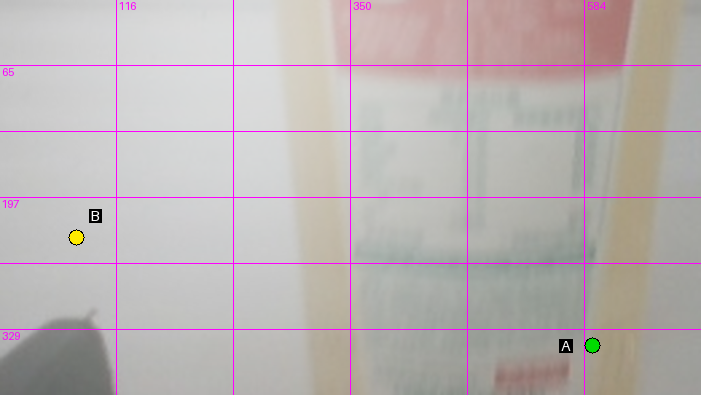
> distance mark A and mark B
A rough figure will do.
13 cm
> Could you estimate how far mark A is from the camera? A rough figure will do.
21 cm
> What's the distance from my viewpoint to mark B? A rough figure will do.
29 cm
